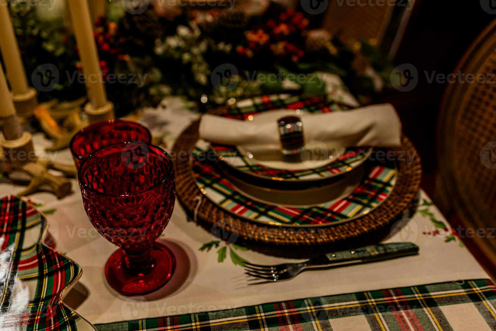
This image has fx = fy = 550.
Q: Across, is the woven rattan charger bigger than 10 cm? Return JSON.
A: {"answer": true}
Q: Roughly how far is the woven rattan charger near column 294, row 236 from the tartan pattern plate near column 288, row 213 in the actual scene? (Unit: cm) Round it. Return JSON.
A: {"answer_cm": 4}
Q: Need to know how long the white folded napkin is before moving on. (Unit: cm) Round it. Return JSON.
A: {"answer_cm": 27}
